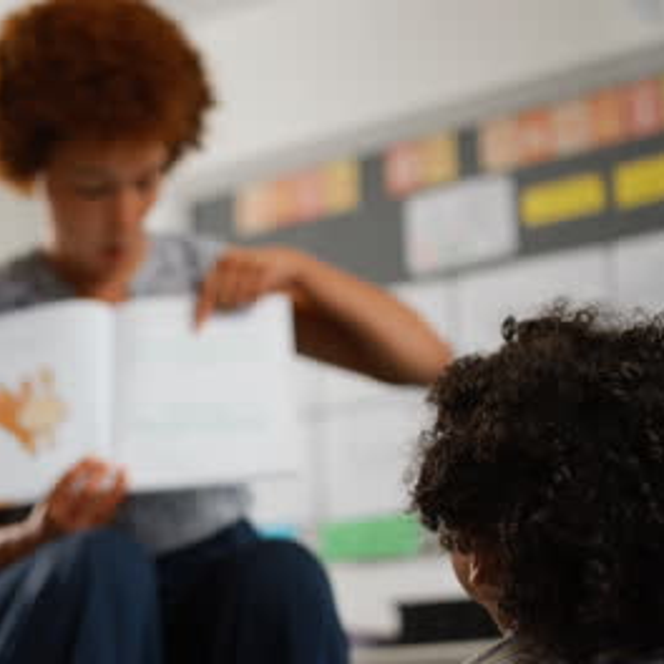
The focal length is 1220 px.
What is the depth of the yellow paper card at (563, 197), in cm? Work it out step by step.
Edges: (519, 209), (606, 190)
Real size ~ 14.9 cm
Size in pixels = sqrt((606 - 519)**2 + (209 - 190)**2) = 89 px
Depth = focal length * real size / size in pixels = 1220 * 14.9 / 89 = 204.2 cm
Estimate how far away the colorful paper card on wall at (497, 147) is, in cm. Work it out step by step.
Edges: (496, 118), (496, 171)
Real size ~ 9.1 cm
Size in pixels = 171 - 118 = 53 px
Depth = focal length * real size / size in pixels = 1220 * 9.1 / 53 = 209.5 cm
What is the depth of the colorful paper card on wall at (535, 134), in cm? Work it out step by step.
Edges: (538, 109), (537, 161)
Real size ~ 8.8 cm
Size in pixels = sqrt((538 - 537)**2 + (161 - 109)**2) = 52 px
Depth = focal length * real size / size in pixels = 1220 * 8.8 / 52 = 206.5 cm
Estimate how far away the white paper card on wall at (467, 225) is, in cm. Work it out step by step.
Edges: (402, 225), (518, 225)
Real size ~ 20.2 cm
Size in pixels = 518 - 402 = 116 px
Depth = focal length * real size / size in pixels = 1220 * 20.2 / 116 = 212.4 cm
